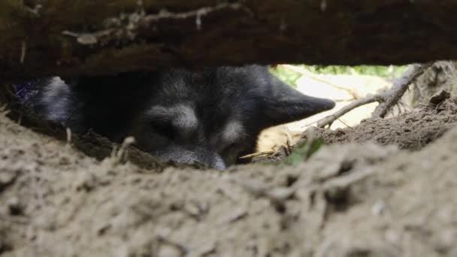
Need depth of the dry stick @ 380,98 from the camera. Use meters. 1.33 m
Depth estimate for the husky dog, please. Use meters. 1.21 m
